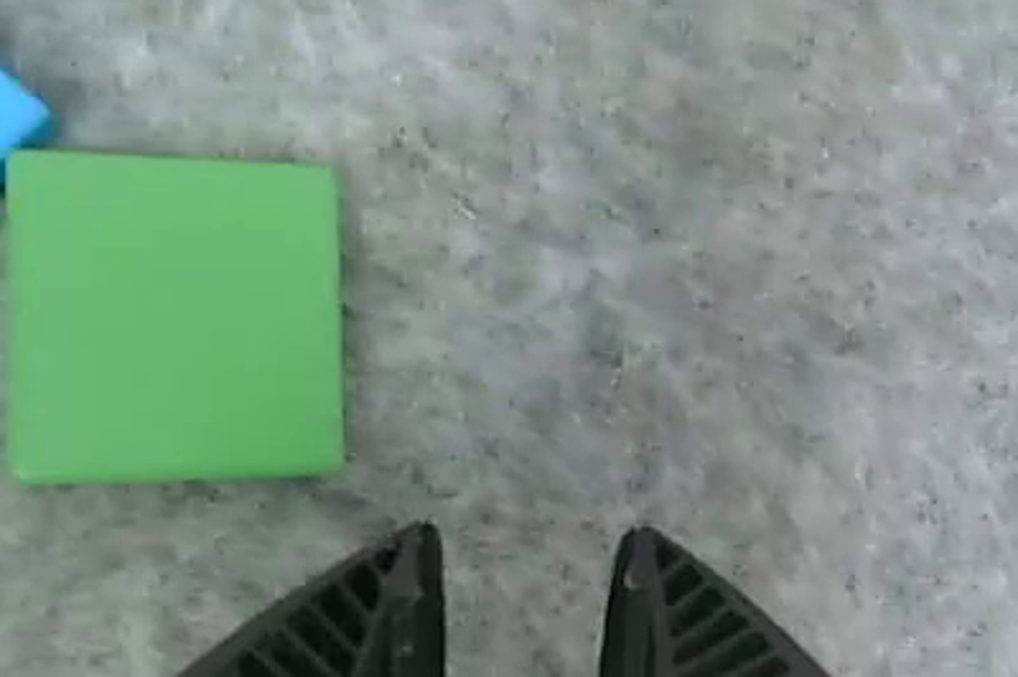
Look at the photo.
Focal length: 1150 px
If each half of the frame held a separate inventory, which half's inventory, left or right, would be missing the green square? right
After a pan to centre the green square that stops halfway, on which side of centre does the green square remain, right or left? left
